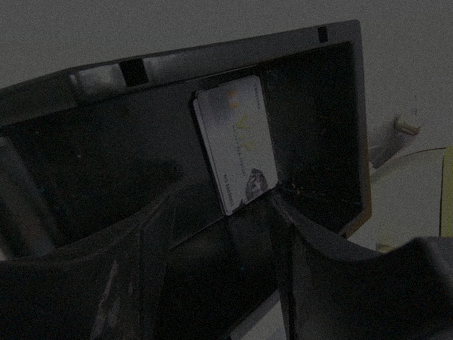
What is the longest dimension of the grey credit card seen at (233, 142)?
The real-world length of the grey credit card seen at (233, 142) comes to approximately 0.086 metres.
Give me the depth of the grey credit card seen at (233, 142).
The grey credit card seen at (233, 142) sits 0.194 metres from the camera.
